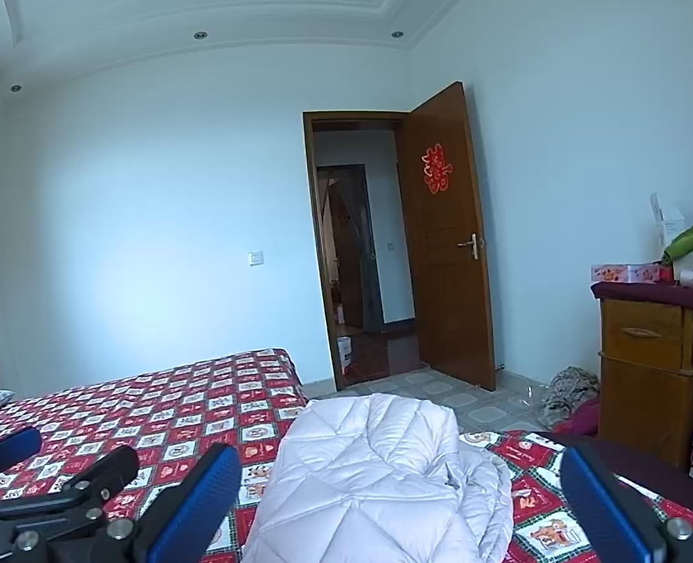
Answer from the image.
further back: the spot at pixel column 538, row 129 or the spot at pixel column 155, row 435:
The spot at pixel column 538, row 129.
further back: the spot at pixel column 685, row 310 or the spot at pixel column 667, row 284:
The spot at pixel column 667, row 284.
further back: the spot at pixel column 447, row 182 or the spot at pixel column 585, row 180:
The spot at pixel column 447, row 182.
the spot at pixel column 340, row 70 depth:
2.82 metres.
straight-line distance the spot at pixel column 155, row 435 to the spot at pixel column 685, row 310:
1.39 metres.
range the spot at pixel column 538, row 129 to the spot at pixel column 340, row 70:
1.74 metres.
